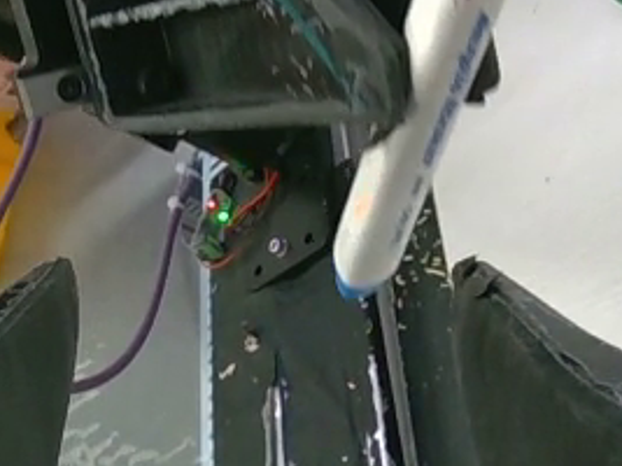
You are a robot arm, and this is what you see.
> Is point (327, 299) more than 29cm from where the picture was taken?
Yes.
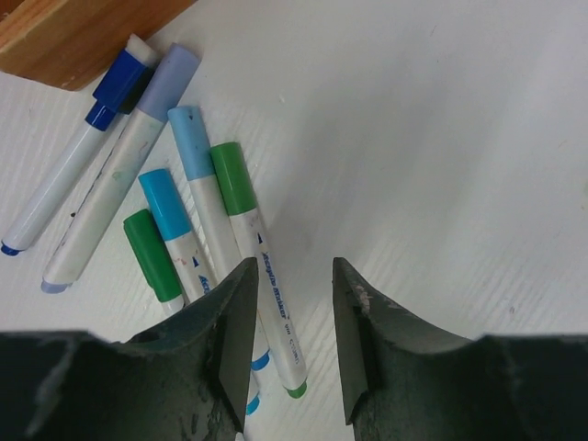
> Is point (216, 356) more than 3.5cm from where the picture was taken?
Yes.
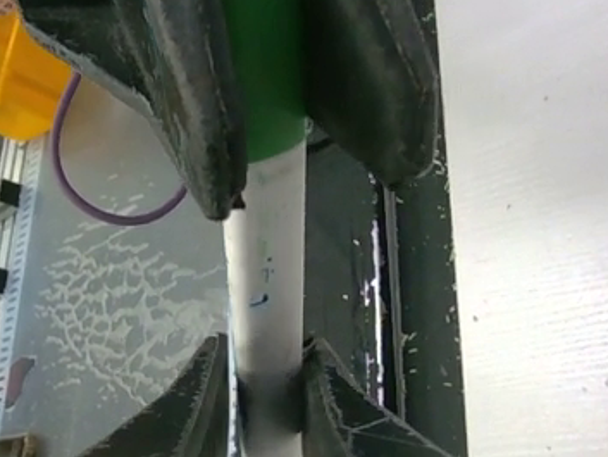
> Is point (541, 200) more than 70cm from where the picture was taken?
No.
